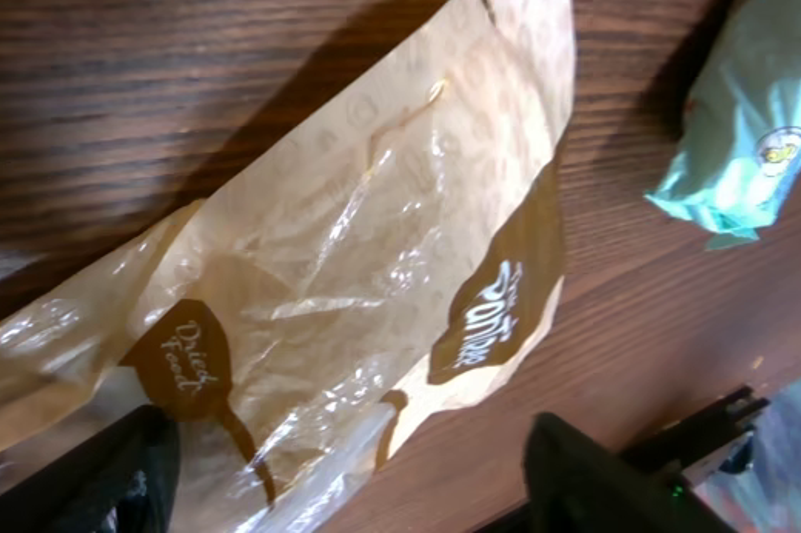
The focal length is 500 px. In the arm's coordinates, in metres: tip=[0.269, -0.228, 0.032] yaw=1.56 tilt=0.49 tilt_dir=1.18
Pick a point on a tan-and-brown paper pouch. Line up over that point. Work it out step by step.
Tan-and-brown paper pouch: pixel (324, 308)
Spot straight below the gripper: (315, 384)
Offset right in the image ≈ 0.005 m
Offset up in the image ≈ 0.014 m
Image right, in the arm's axes = (cos(yaw), sin(yaw)) = (cos(1.56), sin(1.56)) = (0.011, 1.000)
Image up, in the arm's axes = (-sin(yaw), cos(yaw)) = (-1.000, 0.011)
Move = offset right × image right + offset up × image up = 0.005 × (0.011, 1.000) + 0.014 × (-1.000, 0.011) = (-0.014, 0.005) m
New position = tip + move = (0.269, -0.228) + (-0.014, 0.005) = (0.255, -0.223) m
Distance to move = √((-0.014)² + 0.005²) = 0.015 m
Already lined up (within 0.02 m)? 0.015 < 0.02, so yes
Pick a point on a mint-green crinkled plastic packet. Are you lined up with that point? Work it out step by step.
Mint-green crinkled plastic packet: pixel (763, 114)
Spot straight below the gripper: (315, 384)
Offset right in the image ≈ 0.136 m
Offset up in the image ≈ 0.036 m
Image right, in the arm's axes = (cos(yaw), sin(yaw)) = (cos(1.56), sin(1.56)) = (0.011, 1.000)
Image up, in the arm's axes = (-sin(yaw), cos(yaw)) = (-1.000, 0.011)
Move = offset right × image right + offset up × image up = 0.136 × (0.011, 1.000) + 0.036 × (-1.000, 0.011) = (-0.035, 0.136) m
New position = tip + move = (0.269, -0.228) + (-0.035, 0.136) = (0.234, -0.092) m
Distance to move = √((-0.035)² + 0.136²) = 0.140 m
Lined up (within 0.02 m)? 0.140 ≥ 0.02, so no
